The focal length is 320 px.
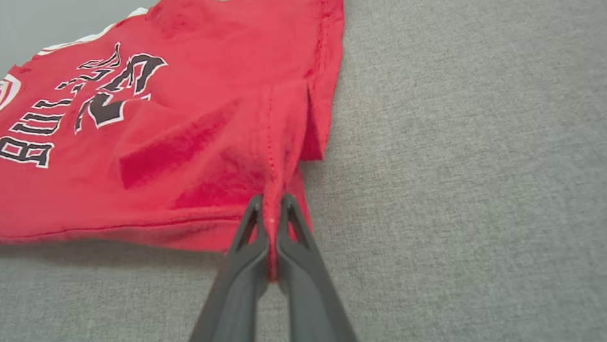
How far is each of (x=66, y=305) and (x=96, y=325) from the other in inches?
0.97

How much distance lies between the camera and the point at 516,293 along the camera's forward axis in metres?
0.125

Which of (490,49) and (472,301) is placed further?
(490,49)

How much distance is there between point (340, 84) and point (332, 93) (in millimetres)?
16

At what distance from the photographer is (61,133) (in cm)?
23.0

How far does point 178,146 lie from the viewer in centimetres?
15.4

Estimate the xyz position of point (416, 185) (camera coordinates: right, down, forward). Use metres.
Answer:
(0.053, 0.007, 0.157)

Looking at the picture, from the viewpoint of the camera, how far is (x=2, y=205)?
0.186m

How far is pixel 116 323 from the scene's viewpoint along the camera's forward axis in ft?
0.476

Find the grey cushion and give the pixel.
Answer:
(492, 171)

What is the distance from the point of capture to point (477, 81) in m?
0.189

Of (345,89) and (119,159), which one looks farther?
(345,89)

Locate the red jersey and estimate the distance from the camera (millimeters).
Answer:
(159, 134), 158 millimeters

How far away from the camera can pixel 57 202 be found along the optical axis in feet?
0.585

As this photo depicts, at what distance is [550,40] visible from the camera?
0.201 metres

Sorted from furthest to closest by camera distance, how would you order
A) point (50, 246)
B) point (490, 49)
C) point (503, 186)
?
point (490, 49) → point (50, 246) → point (503, 186)

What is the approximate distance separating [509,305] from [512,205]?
0.042m

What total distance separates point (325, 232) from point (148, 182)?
3.90 inches

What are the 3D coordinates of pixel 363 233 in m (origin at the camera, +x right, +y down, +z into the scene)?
(0.027, 0.028, 0.148)
